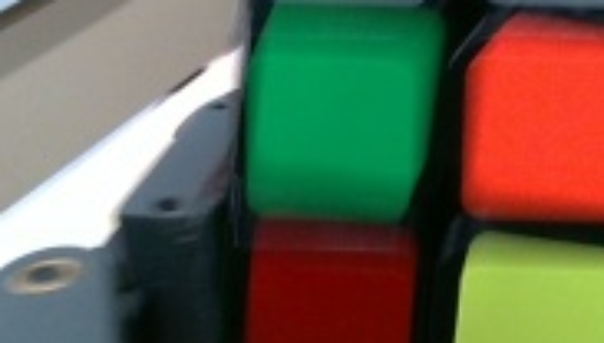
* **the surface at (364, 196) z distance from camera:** 7 cm
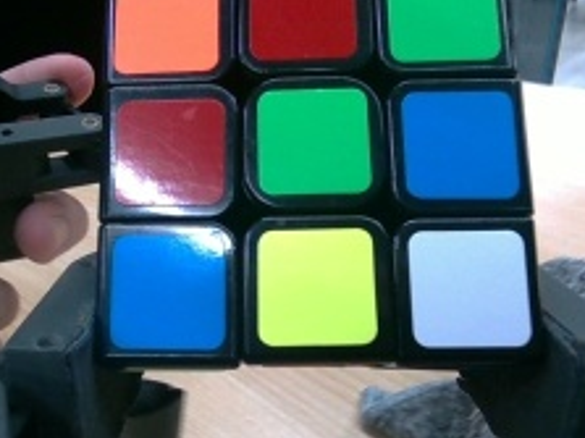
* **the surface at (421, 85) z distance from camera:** 8 cm
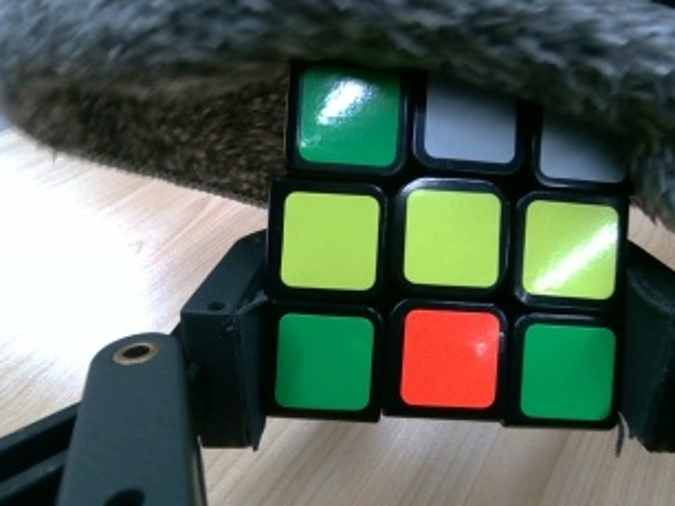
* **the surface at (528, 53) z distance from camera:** 8 cm
